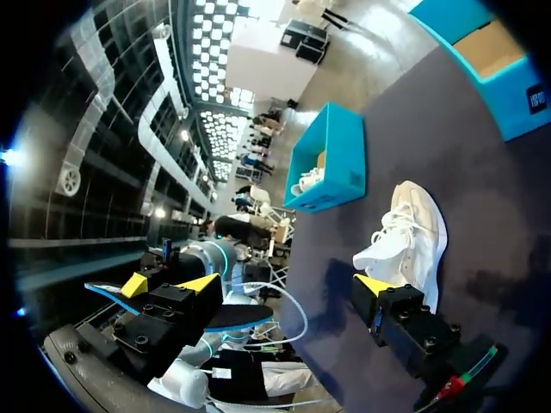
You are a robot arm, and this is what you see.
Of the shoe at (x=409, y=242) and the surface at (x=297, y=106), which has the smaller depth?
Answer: shoe at (x=409, y=242)
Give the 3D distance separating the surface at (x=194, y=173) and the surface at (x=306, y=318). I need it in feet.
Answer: 26.2
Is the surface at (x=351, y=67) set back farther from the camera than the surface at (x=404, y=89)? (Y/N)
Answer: Y
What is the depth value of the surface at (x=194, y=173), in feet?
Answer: 23.3
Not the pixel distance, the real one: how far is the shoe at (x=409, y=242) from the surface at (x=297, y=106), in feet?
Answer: 20.9
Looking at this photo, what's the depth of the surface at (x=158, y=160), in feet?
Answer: 16.6
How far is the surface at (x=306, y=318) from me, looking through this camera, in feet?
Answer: 2.1
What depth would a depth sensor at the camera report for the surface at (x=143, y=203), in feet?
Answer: 16.1
